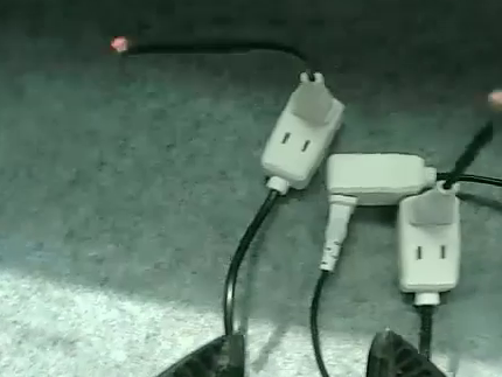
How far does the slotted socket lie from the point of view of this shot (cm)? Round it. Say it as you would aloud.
twenty-eight centimetres
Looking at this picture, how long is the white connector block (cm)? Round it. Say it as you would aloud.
six centimetres
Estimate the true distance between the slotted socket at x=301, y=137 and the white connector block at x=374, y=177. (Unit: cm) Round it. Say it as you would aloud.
five centimetres
